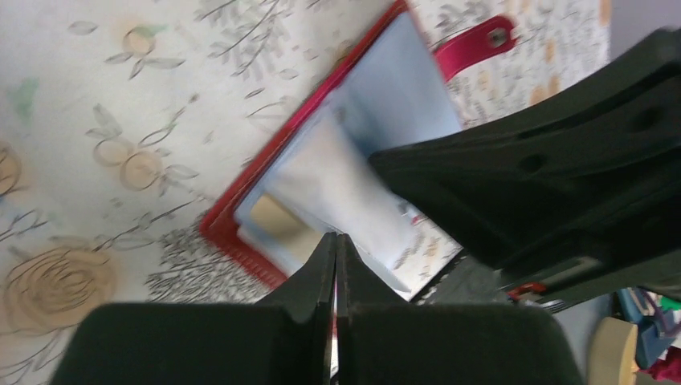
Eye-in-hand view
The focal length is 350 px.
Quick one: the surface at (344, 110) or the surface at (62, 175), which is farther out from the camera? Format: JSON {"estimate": "surface at (344, 110)"}
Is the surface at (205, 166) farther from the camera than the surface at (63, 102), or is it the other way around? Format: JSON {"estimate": "surface at (205, 166)"}
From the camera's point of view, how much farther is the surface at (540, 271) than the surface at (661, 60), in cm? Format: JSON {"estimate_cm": 3.6}
